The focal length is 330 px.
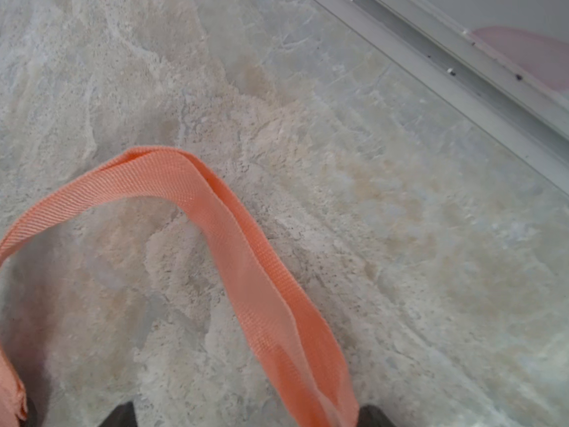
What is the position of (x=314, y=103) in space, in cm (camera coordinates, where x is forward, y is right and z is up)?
(16.2, 1.3, 4.8)

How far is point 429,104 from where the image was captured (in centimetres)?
15.6

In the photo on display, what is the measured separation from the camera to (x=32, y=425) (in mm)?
146

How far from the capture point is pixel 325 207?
0.497ft

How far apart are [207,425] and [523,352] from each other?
12.9 centimetres

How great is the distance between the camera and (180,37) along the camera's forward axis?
0.178 meters

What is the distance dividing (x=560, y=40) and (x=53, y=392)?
0.912 ft

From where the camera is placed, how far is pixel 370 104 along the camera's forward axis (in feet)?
0.522

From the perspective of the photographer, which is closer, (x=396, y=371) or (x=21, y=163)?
(x=396, y=371)

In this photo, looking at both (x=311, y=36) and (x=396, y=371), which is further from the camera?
(x=311, y=36)

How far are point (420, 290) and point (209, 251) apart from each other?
9.2 centimetres

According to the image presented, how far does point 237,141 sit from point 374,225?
2.90 inches

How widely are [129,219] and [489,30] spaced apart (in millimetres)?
188

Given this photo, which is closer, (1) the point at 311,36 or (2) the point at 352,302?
(2) the point at 352,302

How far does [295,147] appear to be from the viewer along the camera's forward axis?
0.159 meters

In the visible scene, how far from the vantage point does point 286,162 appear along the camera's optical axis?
15.8cm

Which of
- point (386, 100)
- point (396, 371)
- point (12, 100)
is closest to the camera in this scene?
point (396, 371)

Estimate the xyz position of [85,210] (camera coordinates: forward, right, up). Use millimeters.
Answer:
(165, -105, 1)

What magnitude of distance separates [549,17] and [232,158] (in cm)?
14.9

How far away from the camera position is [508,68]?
161mm

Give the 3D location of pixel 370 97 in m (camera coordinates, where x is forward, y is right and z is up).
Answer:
(0.160, 0.038, 0.049)

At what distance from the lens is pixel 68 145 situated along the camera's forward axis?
17.5 centimetres

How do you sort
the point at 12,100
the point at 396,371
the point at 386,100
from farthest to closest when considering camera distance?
the point at 12,100 > the point at 386,100 > the point at 396,371
